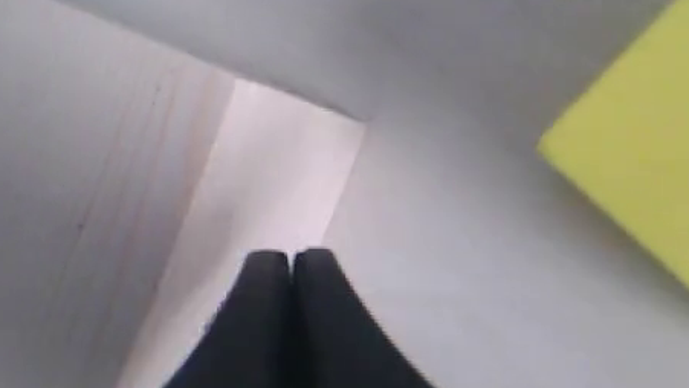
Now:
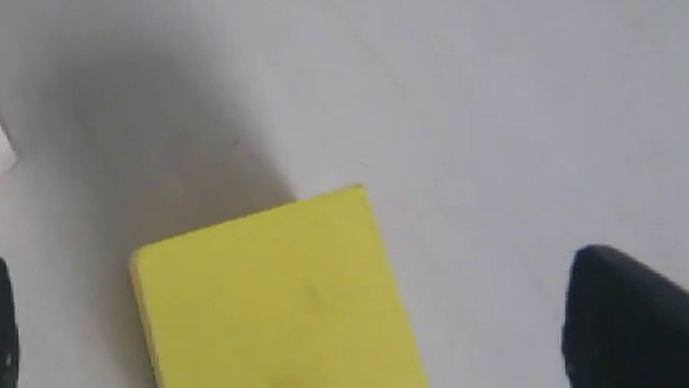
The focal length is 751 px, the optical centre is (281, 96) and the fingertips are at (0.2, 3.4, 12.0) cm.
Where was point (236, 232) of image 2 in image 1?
[660, 36]
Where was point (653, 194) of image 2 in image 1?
out of view
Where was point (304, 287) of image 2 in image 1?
out of view
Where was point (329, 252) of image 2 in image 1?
out of view
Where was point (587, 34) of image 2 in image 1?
out of view
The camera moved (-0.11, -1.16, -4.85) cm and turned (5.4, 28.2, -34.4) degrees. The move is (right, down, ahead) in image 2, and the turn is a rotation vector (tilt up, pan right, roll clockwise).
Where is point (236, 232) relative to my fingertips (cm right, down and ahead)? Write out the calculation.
Same point in image 1: (660, 36)
Lens distortion: too large to triangulate
Estimated depth: about 18.2 cm
Right of the camera = (x - centre x) * depth / focal length = (236 - 281) * 18.2 / 751 = -1.1 cm
Down from the camera = (y - centre y) * depth / focal length = (232 - 96) * 18.2 / 751 = 3.3 cm
Offset = (right, down, depth) - fingertips = (-1.1, 3.3, 18.2) - (0.2, 3.4, 12.0) = (-1.3, -0.1, 6.2) cm
Between the fingers? no
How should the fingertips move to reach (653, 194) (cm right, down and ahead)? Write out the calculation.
Same point in image 1: out of view, so can't triangulate
Estimated depth: about 27.8 cm
Right of the camera: about 13.6 cm
Down from the camera: about 3.6 cm
Offset = (right, down, depth) - fingertips = (13.6, 3.6, 27.8) - (0.2, 3.4, 12.0) = (13.4, 0.2, 15.8) cm
Between the fingers? no
